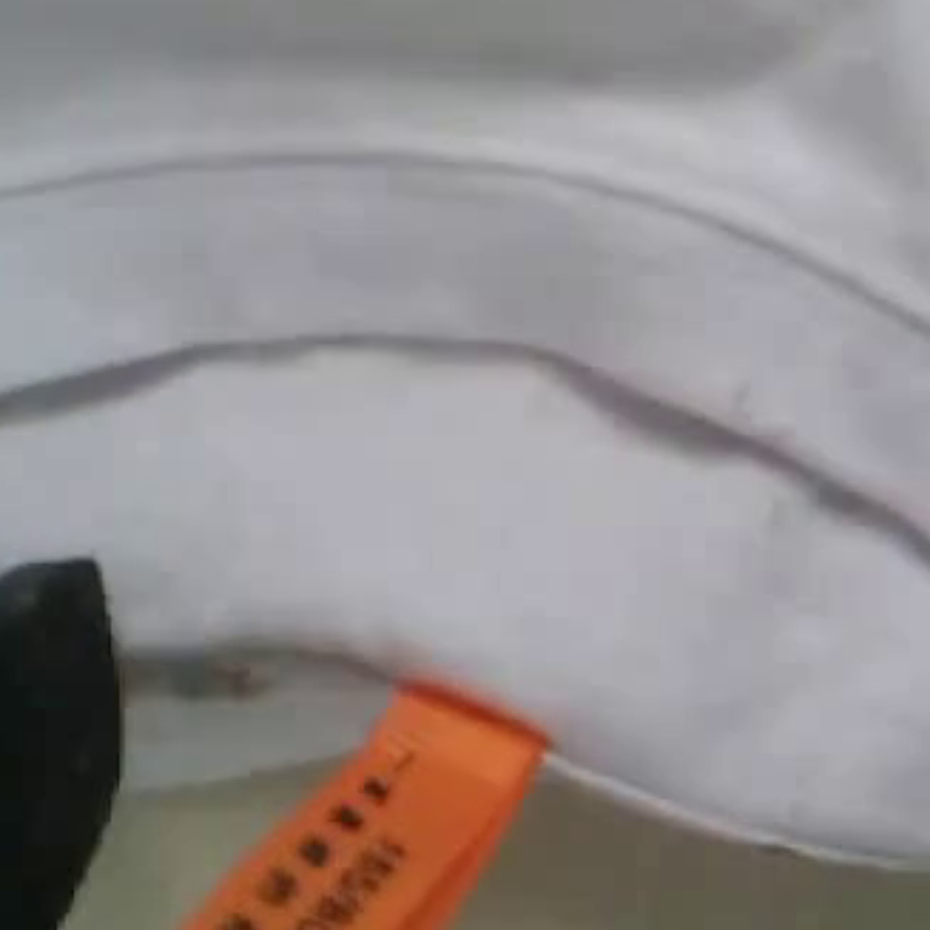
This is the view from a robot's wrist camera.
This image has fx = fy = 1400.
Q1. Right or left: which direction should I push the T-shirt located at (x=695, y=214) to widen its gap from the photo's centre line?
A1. right

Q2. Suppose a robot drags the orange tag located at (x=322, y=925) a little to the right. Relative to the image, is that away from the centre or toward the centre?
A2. toward the centre

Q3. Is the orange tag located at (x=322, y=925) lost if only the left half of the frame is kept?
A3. no

